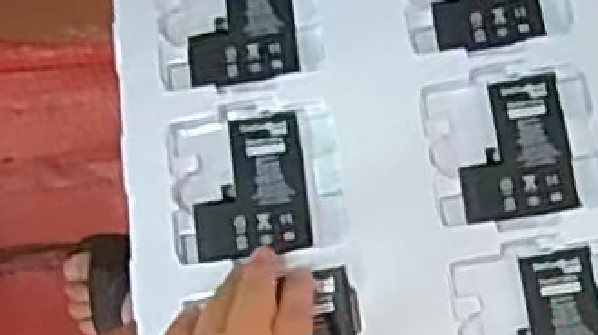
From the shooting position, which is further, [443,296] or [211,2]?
[211,2]

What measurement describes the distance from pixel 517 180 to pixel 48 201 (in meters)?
0.68

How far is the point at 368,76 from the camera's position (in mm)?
574

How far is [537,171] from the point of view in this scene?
0.55m

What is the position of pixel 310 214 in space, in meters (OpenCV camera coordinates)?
(0.007, 0.026, 0.564)

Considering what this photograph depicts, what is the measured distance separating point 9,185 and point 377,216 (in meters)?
0.66

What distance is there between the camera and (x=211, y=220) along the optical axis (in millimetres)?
561

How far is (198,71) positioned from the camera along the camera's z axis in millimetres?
591

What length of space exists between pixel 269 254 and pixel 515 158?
143mm

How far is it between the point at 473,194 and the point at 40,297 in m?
0.66

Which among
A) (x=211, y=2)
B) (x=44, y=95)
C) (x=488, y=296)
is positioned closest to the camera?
(x=488, y=296)

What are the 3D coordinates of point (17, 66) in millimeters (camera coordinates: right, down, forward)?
(-291, -105, 1116)

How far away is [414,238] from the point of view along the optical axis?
0.55m

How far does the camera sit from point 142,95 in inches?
22.98

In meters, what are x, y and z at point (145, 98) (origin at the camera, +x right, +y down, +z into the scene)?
(-0.083, -0.038, 0.583)

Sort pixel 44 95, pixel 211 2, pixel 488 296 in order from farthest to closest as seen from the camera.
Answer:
pixel 44 95
pixel 211 2
pixel 488 296

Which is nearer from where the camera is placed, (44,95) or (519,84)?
(519,84)

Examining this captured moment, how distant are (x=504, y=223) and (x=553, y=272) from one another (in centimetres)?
3.6

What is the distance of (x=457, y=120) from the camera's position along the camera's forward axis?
56.5 centimetres

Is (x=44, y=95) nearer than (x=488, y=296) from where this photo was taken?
No

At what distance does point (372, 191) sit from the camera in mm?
555

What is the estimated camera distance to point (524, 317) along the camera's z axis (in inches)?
20.85

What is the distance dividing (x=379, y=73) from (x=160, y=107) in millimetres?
122
